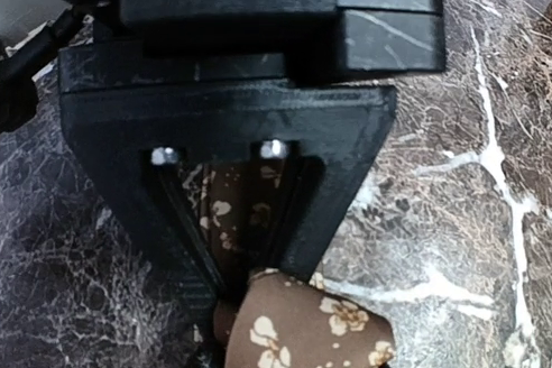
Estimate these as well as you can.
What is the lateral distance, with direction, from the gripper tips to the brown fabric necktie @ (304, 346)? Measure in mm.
Right: 3 millimetres.

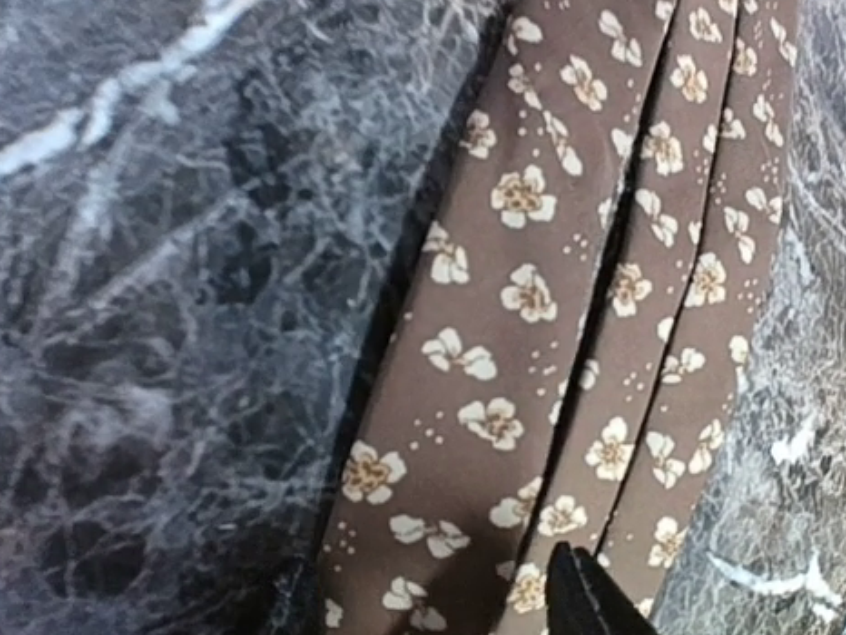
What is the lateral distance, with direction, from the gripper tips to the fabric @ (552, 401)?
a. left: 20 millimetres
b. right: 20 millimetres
b

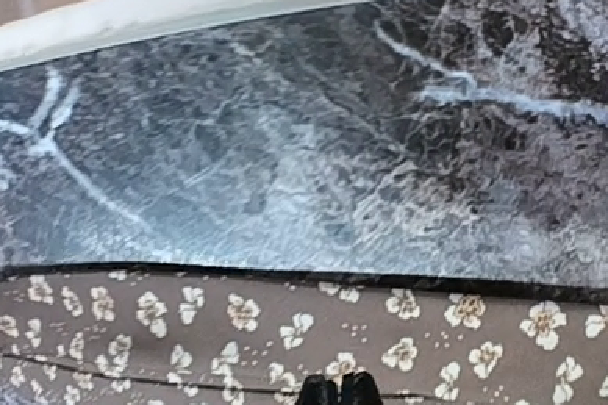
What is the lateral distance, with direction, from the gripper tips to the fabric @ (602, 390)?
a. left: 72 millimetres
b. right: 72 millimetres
b

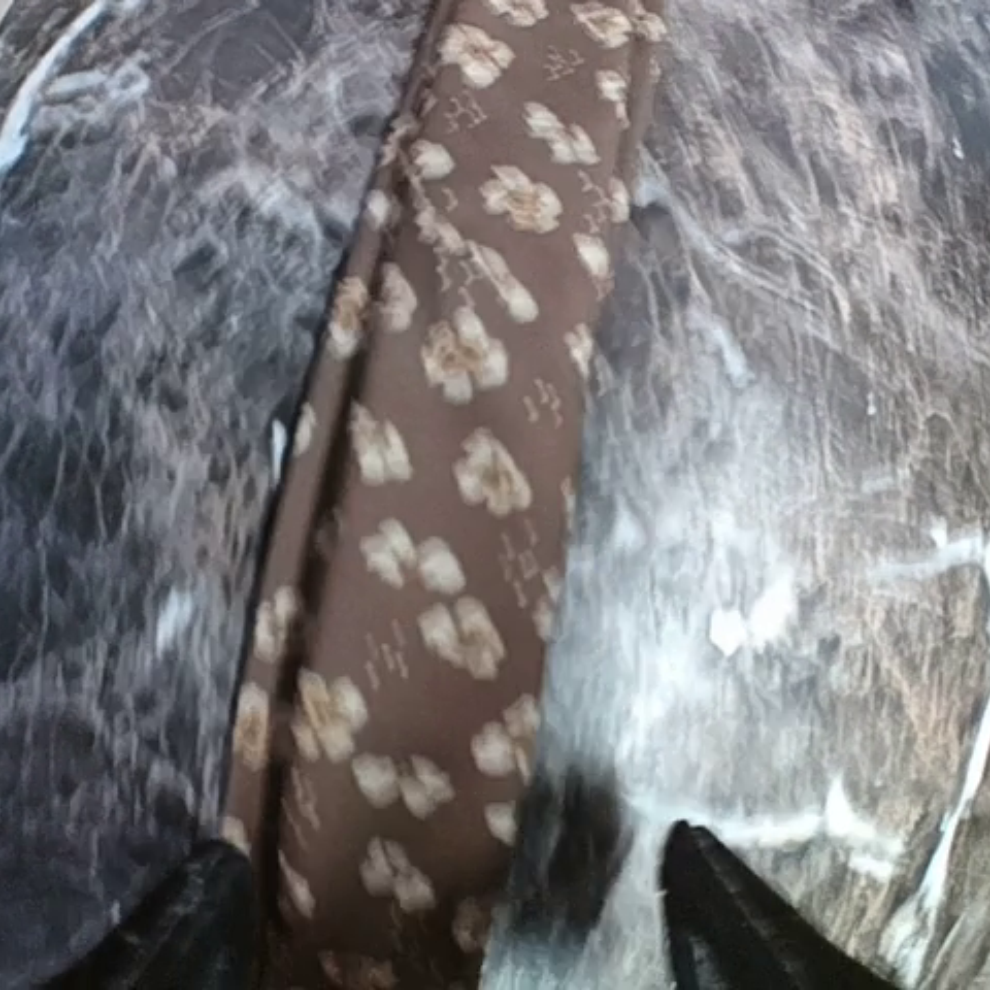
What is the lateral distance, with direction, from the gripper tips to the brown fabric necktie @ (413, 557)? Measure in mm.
Left: 6 millimetres.

